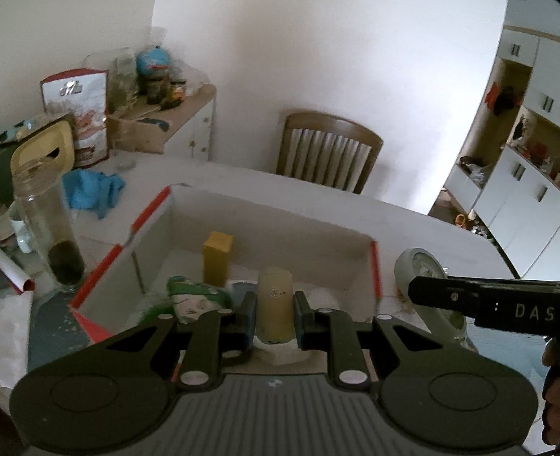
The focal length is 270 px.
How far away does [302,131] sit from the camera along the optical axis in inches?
43.93

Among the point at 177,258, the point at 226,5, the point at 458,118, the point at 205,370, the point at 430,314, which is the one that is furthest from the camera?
the point at 458,118

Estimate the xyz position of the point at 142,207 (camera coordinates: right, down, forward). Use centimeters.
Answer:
(-24.6, -3.7, 44.1)

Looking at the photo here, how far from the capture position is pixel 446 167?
1.262 metres

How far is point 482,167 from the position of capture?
7.571 feet

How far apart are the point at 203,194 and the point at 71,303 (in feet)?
0.677

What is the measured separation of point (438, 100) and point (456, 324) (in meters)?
1.293

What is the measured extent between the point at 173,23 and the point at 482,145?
3253mm

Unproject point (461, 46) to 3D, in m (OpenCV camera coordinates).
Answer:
(0.860, -0.859, 0.839)

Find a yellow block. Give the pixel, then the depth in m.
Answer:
(217, 258), 0.317 m

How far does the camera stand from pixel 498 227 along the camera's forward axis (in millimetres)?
1916

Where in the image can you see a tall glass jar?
[46, 224]

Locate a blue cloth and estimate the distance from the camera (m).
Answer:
(93, 191), 0.395 m

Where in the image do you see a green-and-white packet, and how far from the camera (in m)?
(195, 300), 0.276 m

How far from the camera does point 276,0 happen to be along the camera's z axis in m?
0.808

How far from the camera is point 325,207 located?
0.562 m

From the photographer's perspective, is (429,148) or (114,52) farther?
(429,148)

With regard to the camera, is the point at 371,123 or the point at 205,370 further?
the point at 371,123

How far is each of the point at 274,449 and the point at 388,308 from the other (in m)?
0.394

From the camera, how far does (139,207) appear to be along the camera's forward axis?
1.442 ft

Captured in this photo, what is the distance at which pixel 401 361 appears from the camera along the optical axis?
63mm

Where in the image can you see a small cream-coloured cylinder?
[276,303]
